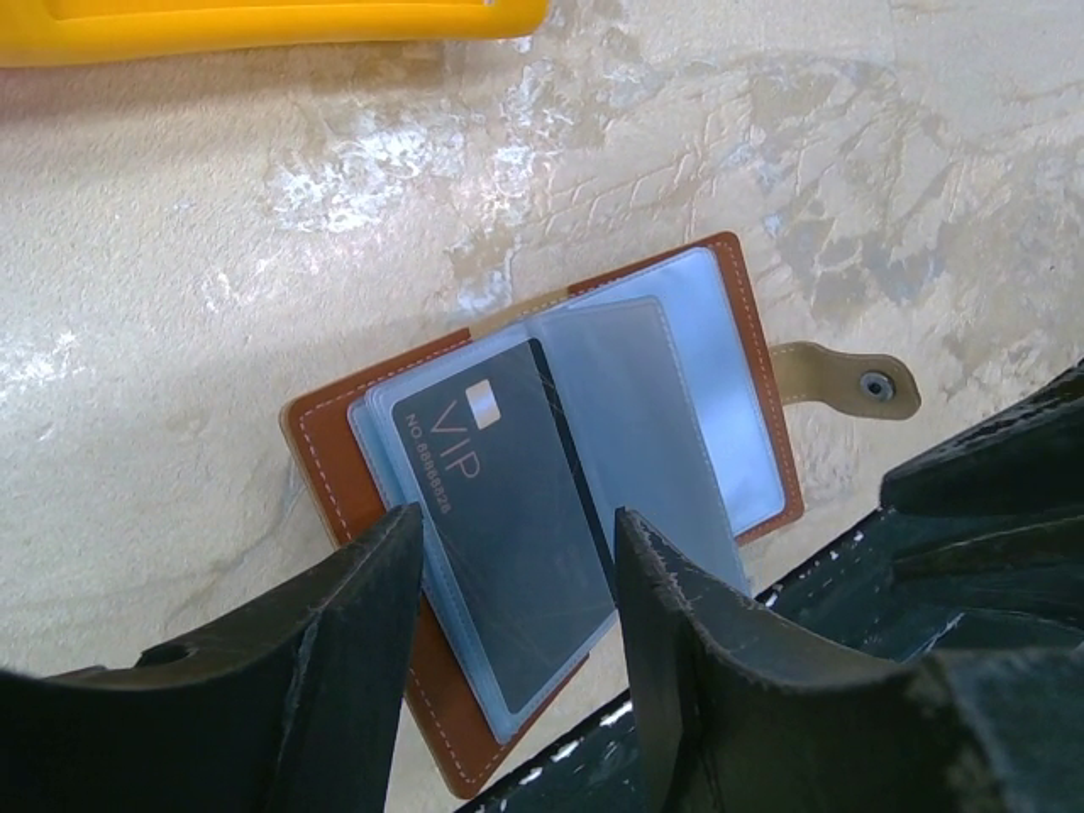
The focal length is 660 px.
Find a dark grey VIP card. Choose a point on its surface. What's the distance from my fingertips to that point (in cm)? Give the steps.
Where the fingertips would meet: pixel (516, 521), depth ≈ 14.8 cm
Dark grey VIP card: pixel (486, 441), depth ≈ 16.7 cm
Forward = object depth − fingertip depth = 16.7 − 14.8 = 1.9 cm
Right of the fingertips ≈ -0.8 cm
Down from the fingertips ≈ -1.7 cm
Distance = √(forward² + right² + down²) = √(1.9² + (-0.8)² + (-1.7)²) = 2.7 cm
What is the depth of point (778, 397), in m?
0.22
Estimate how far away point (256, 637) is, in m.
0.08
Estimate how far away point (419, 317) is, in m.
0.19
